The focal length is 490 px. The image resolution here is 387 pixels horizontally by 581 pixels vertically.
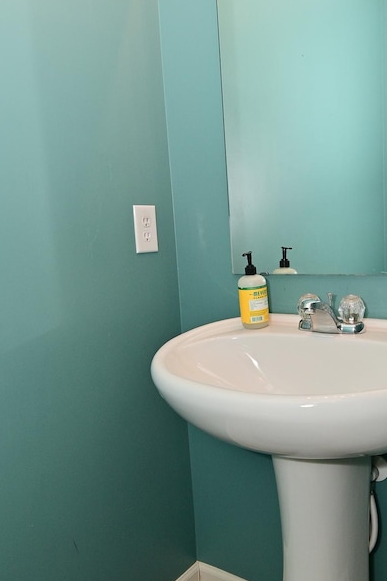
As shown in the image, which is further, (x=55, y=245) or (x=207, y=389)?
(x=55, y=245)

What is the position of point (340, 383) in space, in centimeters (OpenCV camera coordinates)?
(30, 19, 99)

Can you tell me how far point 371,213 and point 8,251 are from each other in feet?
2.52

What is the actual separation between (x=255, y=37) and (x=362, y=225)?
0.55 meters

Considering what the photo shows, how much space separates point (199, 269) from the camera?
53.0 inches

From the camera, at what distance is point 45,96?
106 cm

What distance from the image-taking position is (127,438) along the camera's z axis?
1.27 metres

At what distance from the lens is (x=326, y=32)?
1.18m

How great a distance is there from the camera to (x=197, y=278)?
1.36 metres

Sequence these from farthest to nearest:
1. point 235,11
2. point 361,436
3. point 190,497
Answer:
point 190,497, point 235,11, point 361,436

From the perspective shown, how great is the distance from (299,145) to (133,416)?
801mm

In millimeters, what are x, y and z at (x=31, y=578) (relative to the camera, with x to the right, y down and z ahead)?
(-338, 606, 1061)

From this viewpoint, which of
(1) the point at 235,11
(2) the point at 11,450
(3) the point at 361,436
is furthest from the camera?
(1) the point at 235,11

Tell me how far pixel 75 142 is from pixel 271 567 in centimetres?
121

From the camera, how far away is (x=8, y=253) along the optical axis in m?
1.00

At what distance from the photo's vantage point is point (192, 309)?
4.53 feet

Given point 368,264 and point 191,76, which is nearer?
point 368,264

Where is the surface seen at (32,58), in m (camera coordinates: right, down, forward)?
(-0.32, -0.47, 1.04)

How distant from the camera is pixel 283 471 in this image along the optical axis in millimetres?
947

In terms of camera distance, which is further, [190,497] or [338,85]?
[190,497]

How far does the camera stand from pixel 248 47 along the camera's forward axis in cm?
123

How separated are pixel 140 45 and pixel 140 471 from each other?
3.58 feet

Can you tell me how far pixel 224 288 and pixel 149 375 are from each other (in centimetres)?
31
